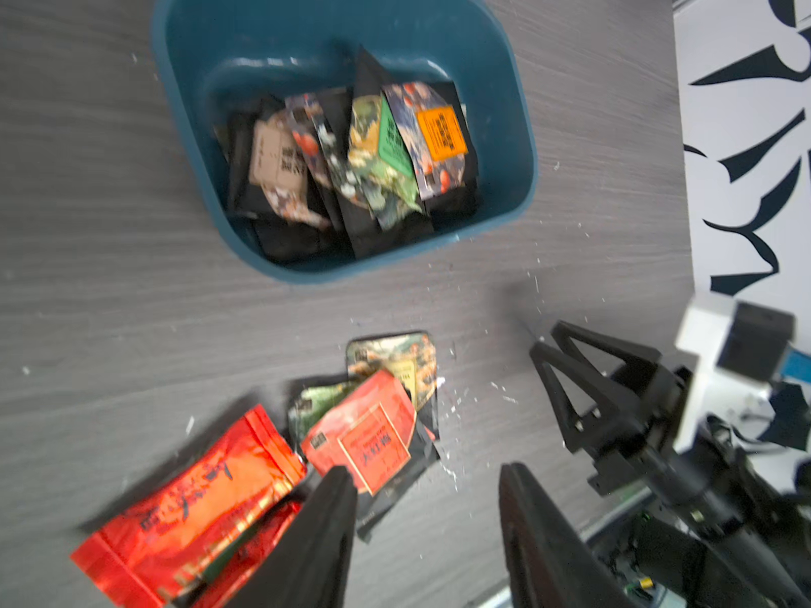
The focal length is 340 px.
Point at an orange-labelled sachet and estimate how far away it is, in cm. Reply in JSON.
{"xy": [150, 552], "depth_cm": 18.4}
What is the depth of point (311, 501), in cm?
8.0
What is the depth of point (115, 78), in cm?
19.9
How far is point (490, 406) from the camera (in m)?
0.334
